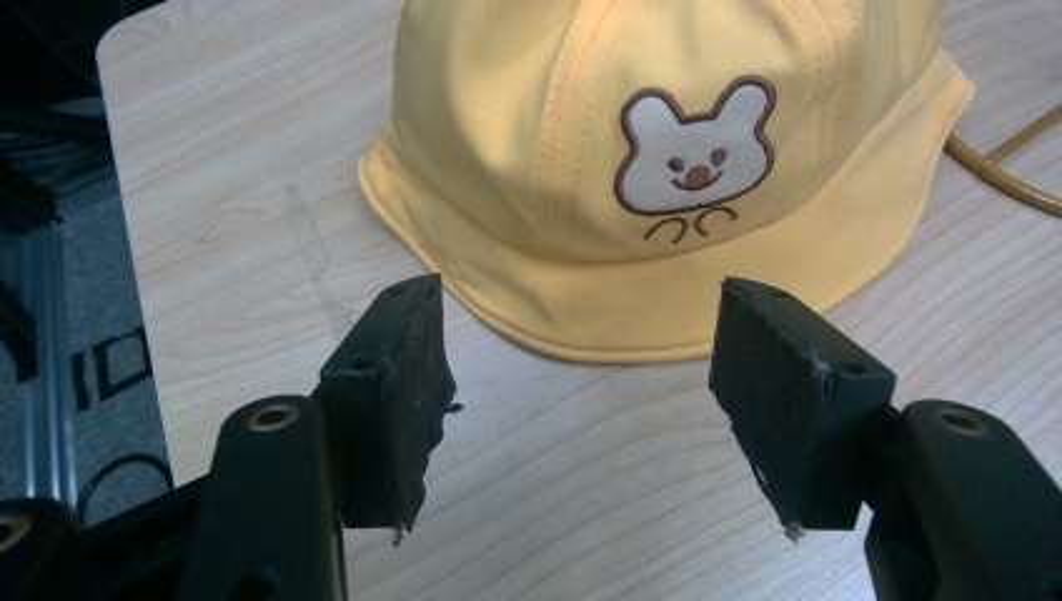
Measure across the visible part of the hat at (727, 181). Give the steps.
Actual size ≈ 23.2 cm
Edges: (361, 181), (930, 181)
Apparent size = 930 - 361 = 569 px
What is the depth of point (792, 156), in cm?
15.5
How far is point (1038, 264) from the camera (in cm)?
20.1
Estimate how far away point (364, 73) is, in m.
0.291
